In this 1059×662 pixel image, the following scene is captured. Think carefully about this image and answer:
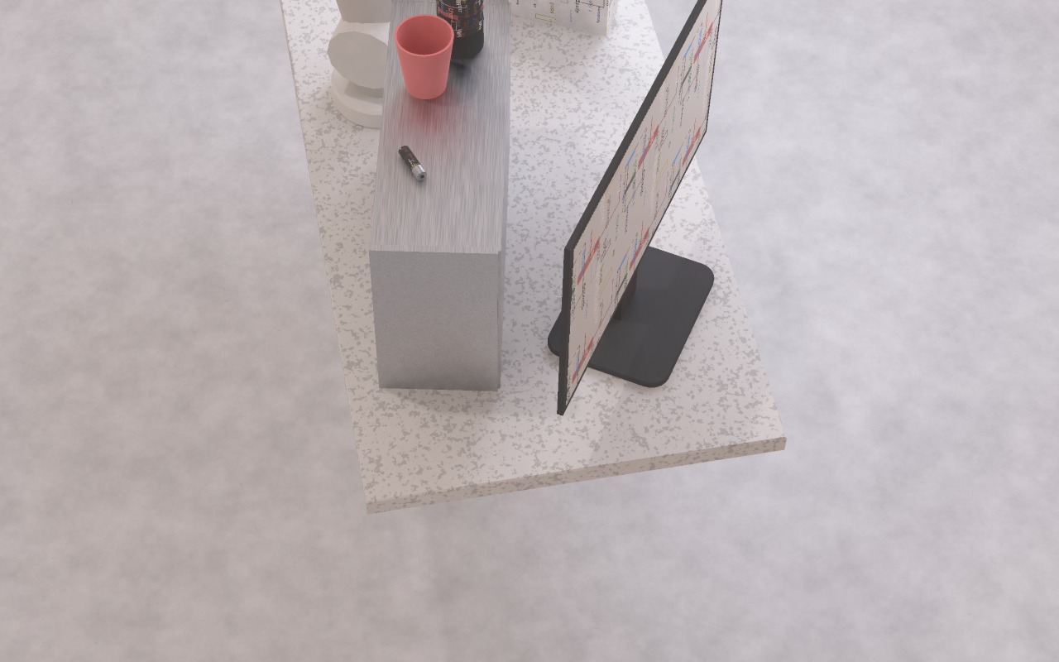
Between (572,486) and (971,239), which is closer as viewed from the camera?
(572,486)

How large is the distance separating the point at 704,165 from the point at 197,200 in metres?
0.920

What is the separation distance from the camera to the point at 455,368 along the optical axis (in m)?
2.631

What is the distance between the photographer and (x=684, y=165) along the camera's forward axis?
2.743m

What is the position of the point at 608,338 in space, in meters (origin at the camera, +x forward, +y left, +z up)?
(2.711, -0.104, -0.009)

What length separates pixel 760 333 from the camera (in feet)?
11.528

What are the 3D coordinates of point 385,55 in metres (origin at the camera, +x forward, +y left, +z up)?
(2.832, 0.199, 0.381)

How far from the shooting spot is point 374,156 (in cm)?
291.3

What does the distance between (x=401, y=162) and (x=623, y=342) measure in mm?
400

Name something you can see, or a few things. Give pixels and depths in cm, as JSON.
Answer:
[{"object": "monitor", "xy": [609, 249], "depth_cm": 246.1}, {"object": "battery", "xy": [412, 162], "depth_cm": 251.3}]

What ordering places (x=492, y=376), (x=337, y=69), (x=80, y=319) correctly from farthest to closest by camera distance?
(x=80, y=319), (x=337, y=69), (x=492, y=376)

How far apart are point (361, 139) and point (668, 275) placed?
1.628ft

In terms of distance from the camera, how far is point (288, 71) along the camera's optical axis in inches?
152.51

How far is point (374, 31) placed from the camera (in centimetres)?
281.4

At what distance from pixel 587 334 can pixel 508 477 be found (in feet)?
0.726

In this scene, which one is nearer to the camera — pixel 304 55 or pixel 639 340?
pixel 639 340

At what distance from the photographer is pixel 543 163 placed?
2910 millimetres

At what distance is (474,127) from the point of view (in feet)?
8.428
